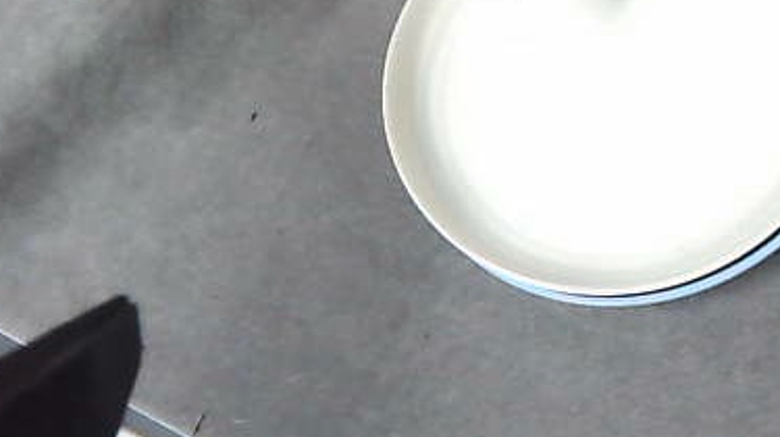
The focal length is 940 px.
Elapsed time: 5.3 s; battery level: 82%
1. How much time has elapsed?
The elapsed time is 5.3 s.
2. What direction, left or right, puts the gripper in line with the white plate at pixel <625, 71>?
Right
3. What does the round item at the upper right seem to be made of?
It seems to be made of a smooth, hard material such as ceramic or plastic.
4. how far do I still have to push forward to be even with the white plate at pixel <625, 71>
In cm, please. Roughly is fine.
Approximately 30 cm
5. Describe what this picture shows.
A round white dish with a light blue edge showing beneath it sits on a grey surface, with a dark gripper finger at the lower left.
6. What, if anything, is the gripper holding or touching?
Nothing that can be seen.
